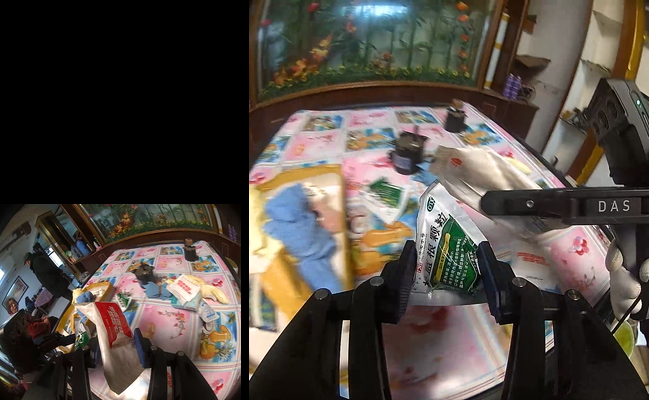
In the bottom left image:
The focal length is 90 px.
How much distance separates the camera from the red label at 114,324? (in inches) approx. 4.1 inches
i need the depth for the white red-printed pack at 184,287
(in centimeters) approx. 17.7 centimeters
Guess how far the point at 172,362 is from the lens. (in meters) approx. 0.061 meters
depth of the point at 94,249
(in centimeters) approx. 141.2 centimeters
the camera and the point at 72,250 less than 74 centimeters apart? no
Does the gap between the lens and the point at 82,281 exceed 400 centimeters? no
